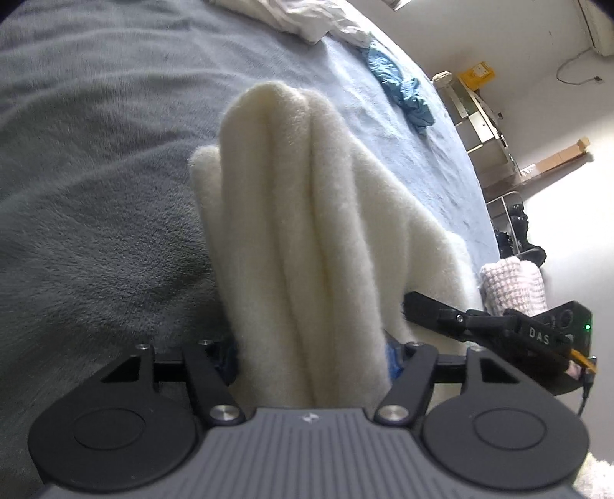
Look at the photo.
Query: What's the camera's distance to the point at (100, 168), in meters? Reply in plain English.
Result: Along the camera's viewing axis, the point at (100, 168) is 0.143m out.
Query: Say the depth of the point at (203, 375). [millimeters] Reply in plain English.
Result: The point at (203, 375) sits 79mm from the camera.
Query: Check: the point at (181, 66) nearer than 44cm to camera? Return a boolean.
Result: true
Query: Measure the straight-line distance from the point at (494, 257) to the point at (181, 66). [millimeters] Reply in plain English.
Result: From the point at (494, 257) to the point at (181, 66) it is 825mm.
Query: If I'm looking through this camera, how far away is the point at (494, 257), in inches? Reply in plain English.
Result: From the viewpoint of this photo, the point at (494, 257) is 27.2in away.
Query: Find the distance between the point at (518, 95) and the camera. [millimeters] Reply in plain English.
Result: Measured from the camera, the point at (518, 95) is 1553mm away.
